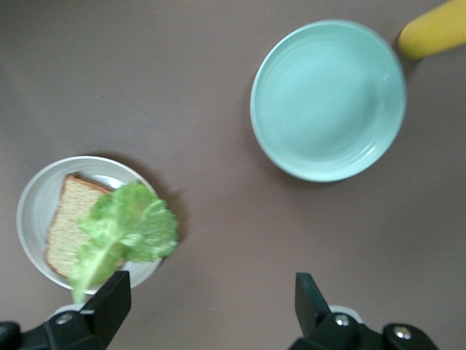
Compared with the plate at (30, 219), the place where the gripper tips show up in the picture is lower.
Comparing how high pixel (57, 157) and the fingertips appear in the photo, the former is higher.
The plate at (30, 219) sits 0.35m from the gripper's fingertips.
